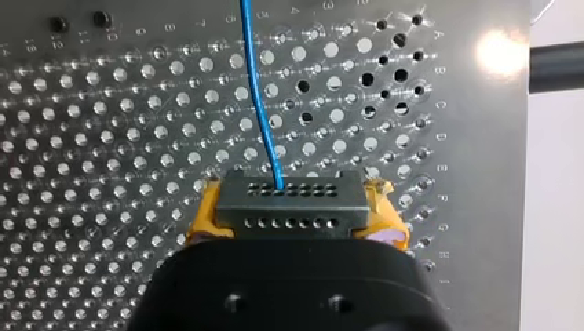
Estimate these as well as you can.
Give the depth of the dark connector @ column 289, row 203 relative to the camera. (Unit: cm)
11.8cm
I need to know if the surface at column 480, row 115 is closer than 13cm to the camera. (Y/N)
N
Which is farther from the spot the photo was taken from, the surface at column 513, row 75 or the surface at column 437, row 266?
the surface at column 437, row 266
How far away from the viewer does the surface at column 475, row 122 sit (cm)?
25.5cm
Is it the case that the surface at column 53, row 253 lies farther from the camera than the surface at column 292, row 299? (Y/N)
Y
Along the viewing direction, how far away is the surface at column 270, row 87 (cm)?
26.8cm
